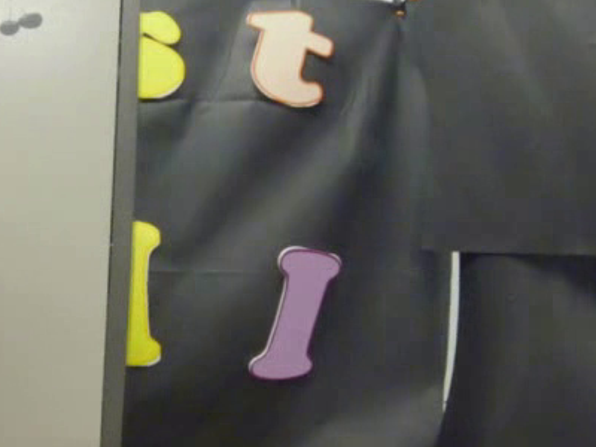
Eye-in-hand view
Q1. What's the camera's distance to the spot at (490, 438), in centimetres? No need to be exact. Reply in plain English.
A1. Relative to the camera, the spot at (490, 438) sits at a depth of 75 centimetres.

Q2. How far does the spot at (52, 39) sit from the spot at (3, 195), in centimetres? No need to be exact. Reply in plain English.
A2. The spot at (3, 195) and the spot at (52, 39) are 16 centimetres apart.

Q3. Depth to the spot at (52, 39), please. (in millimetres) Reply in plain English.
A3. The depth of the spot at (52, 39) is 333 millimetres.

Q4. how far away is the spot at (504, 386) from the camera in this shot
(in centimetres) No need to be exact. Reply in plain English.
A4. In camera coordinates, the spot at (504, 386) has a depth of 76 centimetres.

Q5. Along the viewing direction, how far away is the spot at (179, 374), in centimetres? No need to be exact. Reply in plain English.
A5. The spot at (179, 374) appears at a camera distance of 86 centimetres.

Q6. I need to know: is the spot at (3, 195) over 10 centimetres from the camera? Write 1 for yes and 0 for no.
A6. 1

